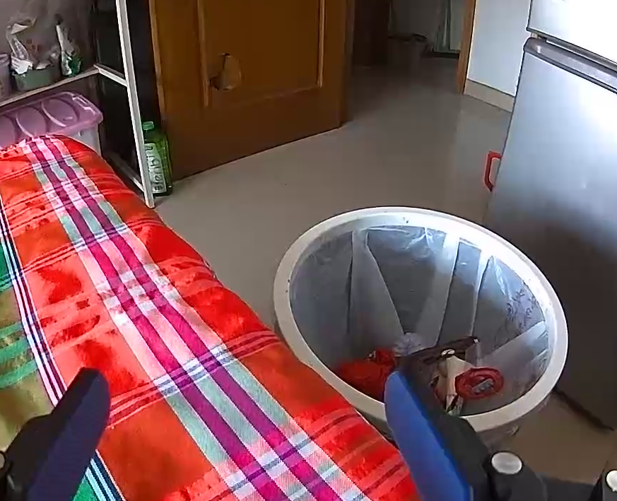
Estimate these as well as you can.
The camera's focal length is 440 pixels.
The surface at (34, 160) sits 0.376 meters from the camera.
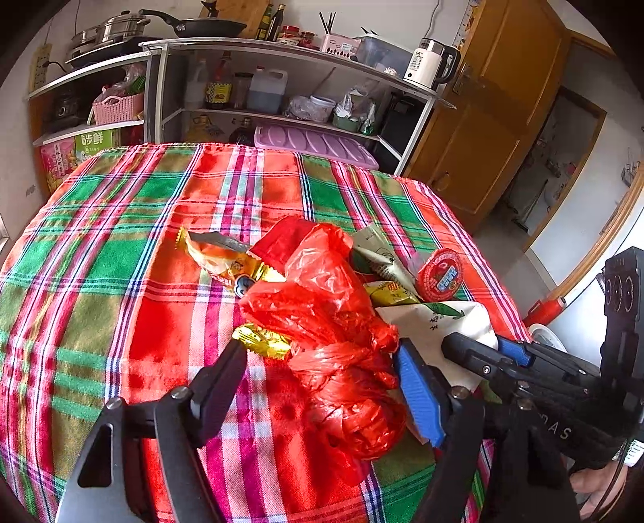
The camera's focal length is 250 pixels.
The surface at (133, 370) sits 0.098 meters from the camera.
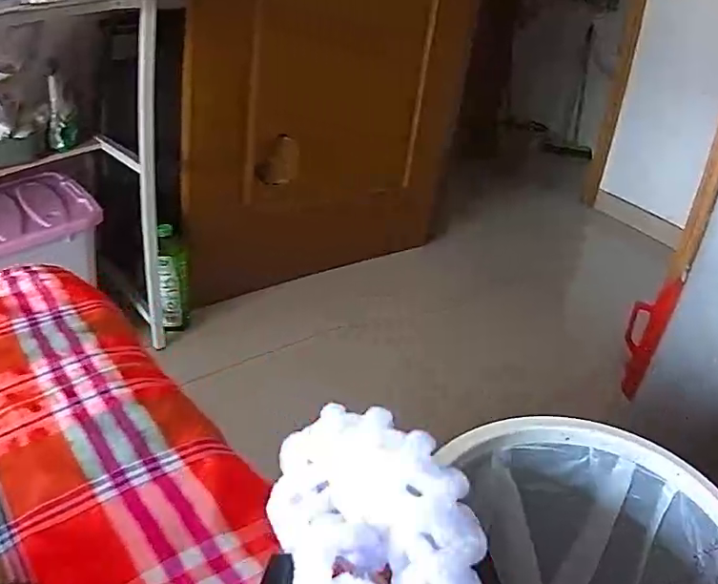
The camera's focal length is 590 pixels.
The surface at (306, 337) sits 1.285 meters from the camera.
